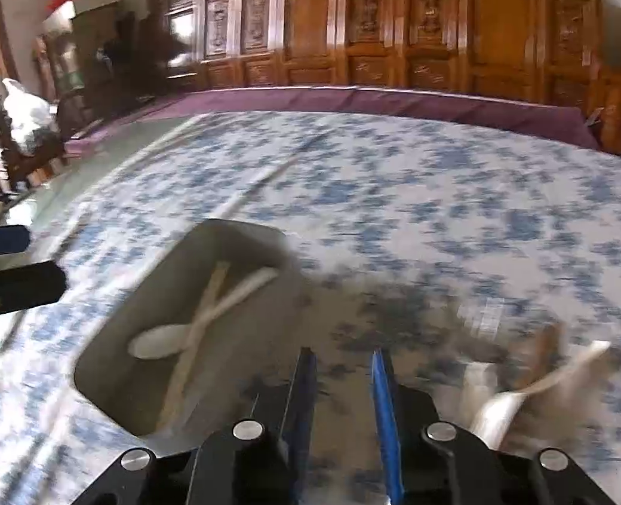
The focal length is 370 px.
**Depth estimate for the surface at [515, 45], please.**
92.9 centimeters

**Is the surface at [524, 89] further back in the scene than the surface at [371, 266]? Write 1 for yes and 0 for no.**
1

**Let me know the depth of the surface at [232, 351].**
23.8 centimeters

**How far does the surface at [134, 55] lie from the point of view of this shot?**
161.4 centimeters

**Out of the surface at [85, 28] and the surface at [430, 301], which is closer in?**
the surface at [430, 301]

**Tell me the distance between the surface at [515, 45] and the surface at [371, 266].**
108.6 centimeters

**How far would I have to move to get from the surface at [524, 89] to the surface at [232, 351] in a straight line?**
121.8 centimeters

